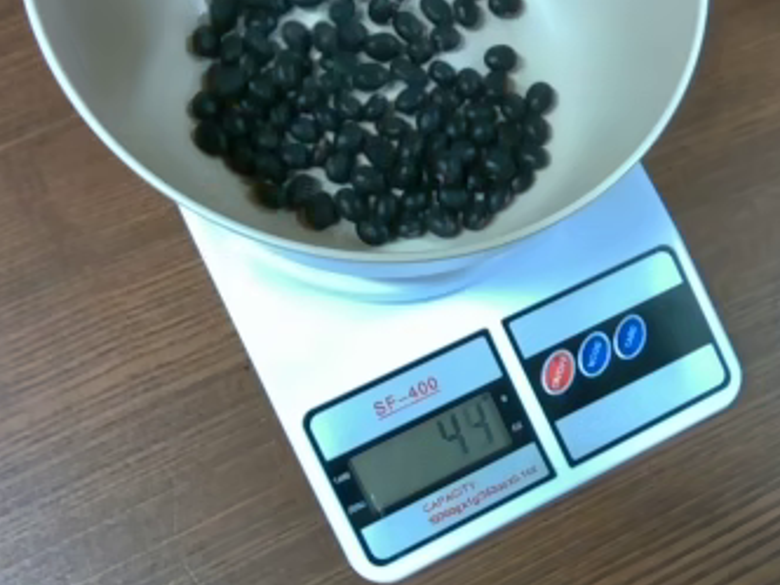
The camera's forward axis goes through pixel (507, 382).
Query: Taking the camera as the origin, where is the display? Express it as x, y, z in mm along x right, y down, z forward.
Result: (-17, 19, 253)
